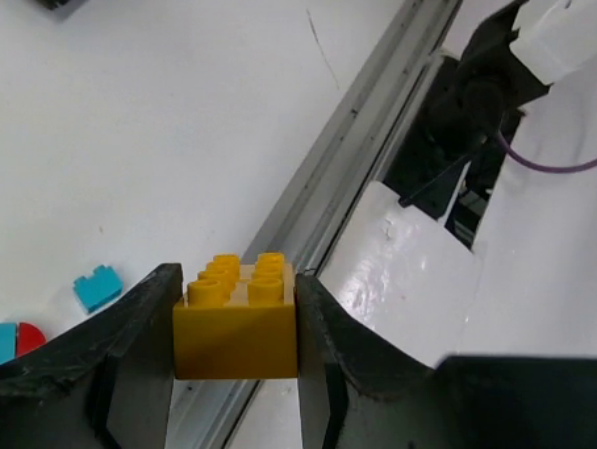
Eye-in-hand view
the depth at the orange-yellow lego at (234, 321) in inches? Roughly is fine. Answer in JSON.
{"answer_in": 5}
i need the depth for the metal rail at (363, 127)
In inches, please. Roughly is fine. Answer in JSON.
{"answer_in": 22}
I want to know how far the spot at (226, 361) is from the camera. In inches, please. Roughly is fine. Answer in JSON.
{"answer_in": 5}
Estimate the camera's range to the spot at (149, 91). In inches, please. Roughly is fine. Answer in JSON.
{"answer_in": 18}
